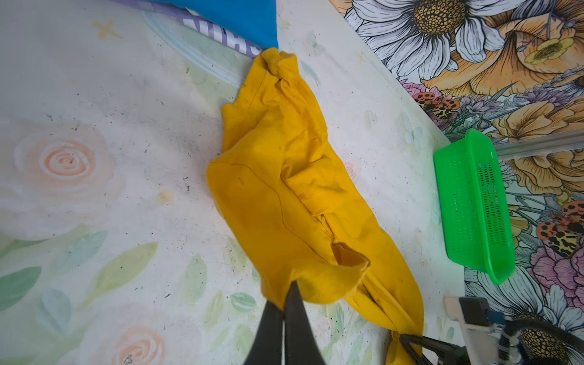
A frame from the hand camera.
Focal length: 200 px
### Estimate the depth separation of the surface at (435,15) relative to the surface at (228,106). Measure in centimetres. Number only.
17

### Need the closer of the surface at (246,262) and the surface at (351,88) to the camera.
surface at (246,262)

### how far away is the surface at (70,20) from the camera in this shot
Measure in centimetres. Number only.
20

